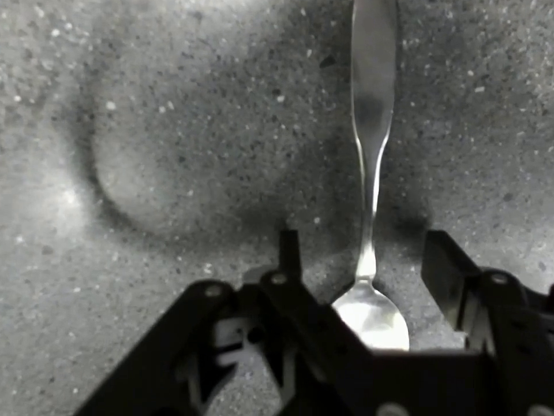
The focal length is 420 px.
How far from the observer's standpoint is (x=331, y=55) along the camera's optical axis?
14.4 cm

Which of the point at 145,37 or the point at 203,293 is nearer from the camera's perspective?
the point at 203,293

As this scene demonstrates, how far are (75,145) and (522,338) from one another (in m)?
0.15

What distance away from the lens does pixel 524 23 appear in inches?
5.59

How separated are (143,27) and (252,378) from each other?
0.15m

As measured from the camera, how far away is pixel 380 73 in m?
0.14

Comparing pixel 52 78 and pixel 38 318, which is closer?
pixel 52 78

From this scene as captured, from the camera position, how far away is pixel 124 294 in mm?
172

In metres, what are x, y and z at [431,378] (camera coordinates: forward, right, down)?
(0.088, 0.032, 0.036)

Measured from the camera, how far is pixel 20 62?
0.468 feet

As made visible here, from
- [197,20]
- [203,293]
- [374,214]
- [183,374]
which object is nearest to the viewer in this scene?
[183,374]

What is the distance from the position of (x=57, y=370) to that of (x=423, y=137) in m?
0.18

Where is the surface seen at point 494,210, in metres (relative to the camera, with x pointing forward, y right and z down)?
(0.164, 0.085, 0.001)

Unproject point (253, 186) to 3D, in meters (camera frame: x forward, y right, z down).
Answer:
(0.158, -0.009, -0.008)

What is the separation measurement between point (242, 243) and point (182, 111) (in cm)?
5.4

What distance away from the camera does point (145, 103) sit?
148mm

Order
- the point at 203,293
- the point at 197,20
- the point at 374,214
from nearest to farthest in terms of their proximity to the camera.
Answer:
the point at 203,293 → the point at 197,20 → the point at 374,214

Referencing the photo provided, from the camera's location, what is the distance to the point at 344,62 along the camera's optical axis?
0.14m

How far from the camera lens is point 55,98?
14.7 cm

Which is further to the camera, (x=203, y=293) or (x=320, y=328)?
(x=203, y=293)

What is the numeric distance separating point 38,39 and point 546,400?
0.17 m

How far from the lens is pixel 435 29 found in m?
0.14

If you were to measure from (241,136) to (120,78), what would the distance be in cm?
4.5
